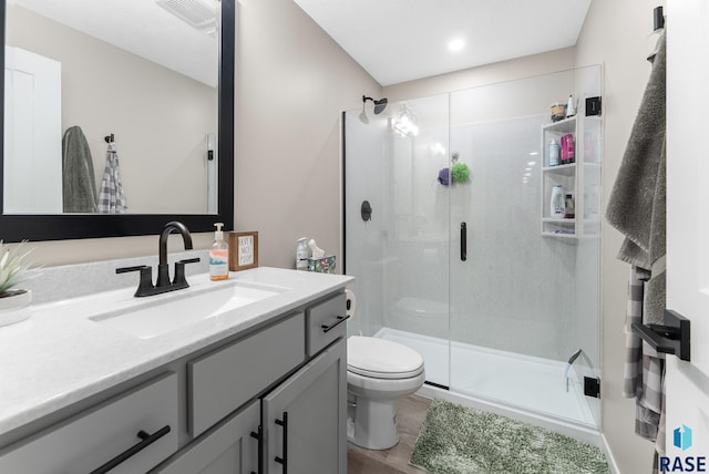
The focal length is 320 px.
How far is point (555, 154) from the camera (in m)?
2.248
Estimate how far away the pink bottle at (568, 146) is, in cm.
214.5
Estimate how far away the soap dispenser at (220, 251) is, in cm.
126.4
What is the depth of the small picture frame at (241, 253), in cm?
147.4
